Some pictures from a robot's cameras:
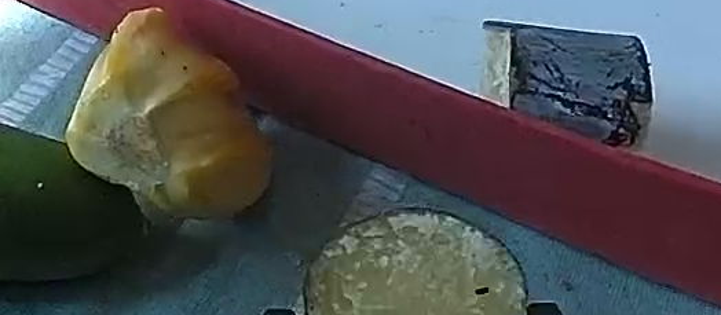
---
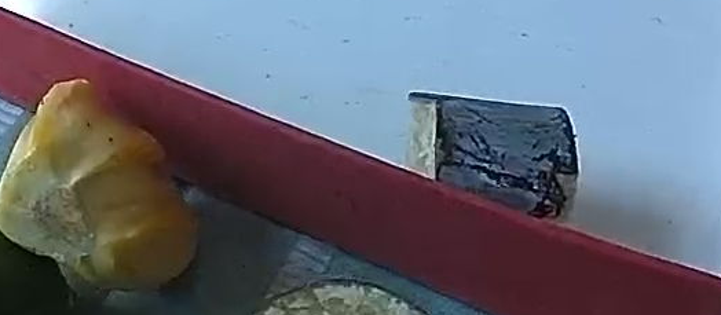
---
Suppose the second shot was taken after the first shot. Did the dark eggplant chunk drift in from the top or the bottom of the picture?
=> The top
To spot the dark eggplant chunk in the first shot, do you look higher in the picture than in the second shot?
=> Yes
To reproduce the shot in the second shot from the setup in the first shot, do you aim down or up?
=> Up
